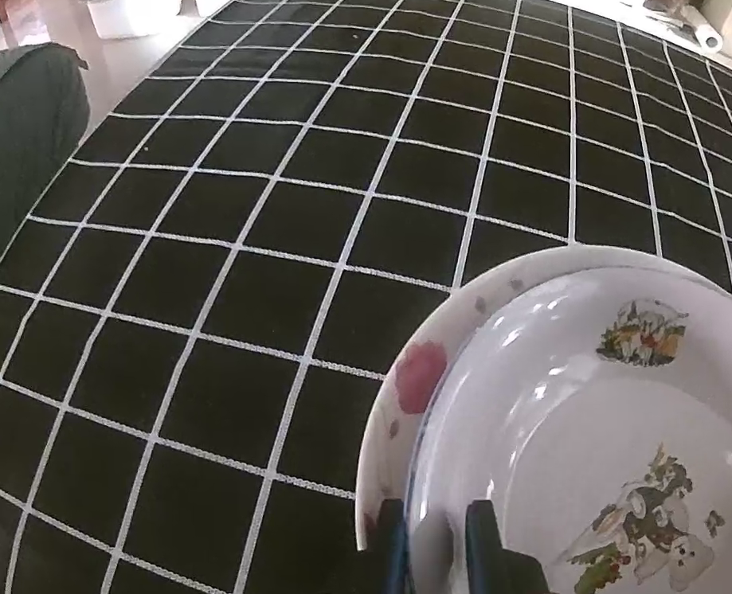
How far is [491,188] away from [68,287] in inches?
8.62

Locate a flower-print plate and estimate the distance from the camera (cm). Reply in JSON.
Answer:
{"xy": [412, 393], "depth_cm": 13.3}

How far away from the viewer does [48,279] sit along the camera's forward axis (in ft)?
0.704

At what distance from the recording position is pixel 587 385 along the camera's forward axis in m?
0.148

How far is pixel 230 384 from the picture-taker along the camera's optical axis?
0.600 feet

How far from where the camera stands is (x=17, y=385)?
7.20 inches

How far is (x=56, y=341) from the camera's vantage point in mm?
195

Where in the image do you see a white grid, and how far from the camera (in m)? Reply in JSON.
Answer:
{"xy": [369, 195], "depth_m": 0.237}

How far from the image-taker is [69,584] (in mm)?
137

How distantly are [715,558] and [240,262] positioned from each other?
227 millimetres

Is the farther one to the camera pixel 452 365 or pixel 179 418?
pixel 179 418

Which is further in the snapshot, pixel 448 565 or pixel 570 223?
pixel 570 223

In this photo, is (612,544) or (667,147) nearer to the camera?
(612,544)

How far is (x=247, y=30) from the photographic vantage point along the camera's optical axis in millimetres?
349

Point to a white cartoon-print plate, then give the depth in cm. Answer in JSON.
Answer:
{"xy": [627, 455], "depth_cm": 13.7}

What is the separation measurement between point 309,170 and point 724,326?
0.204 m

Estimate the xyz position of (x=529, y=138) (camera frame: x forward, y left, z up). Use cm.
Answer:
(26.8, -9.3, 9.8)

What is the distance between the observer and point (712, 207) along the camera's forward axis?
24.7 cm

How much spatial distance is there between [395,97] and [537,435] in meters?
0.226

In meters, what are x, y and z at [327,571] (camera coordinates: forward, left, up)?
(0.144, 0.015, -0.090)
